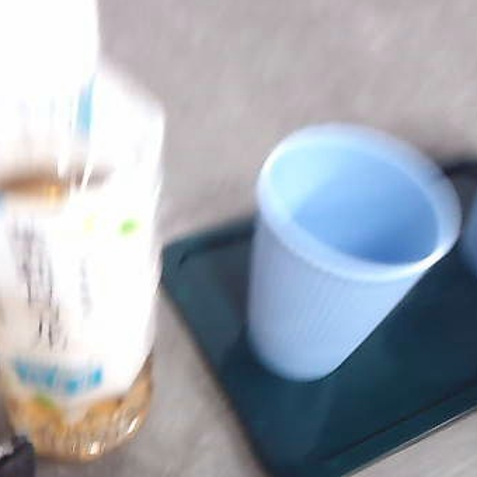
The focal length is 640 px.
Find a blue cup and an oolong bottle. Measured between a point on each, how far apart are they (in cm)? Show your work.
Blue cup: pixel (357, 219), depth ≈ 32.6 cm
Oolong bottle: pixel (39, 139), depth ≈ 16.4 cm
Difference in the image plane ≈ 10.3 cm
Depth difference = 32.6 − 16.4 = 16.2 cm
Straight-line distance = √(difference in the image plane² + depth difference²) = √(10.3² + 16.2²) = 19.2 cm
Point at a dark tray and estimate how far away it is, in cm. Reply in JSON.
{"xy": [460, 343], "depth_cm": 38.2}
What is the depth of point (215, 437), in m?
0.319
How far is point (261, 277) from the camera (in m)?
0.292
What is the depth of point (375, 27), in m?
0.588
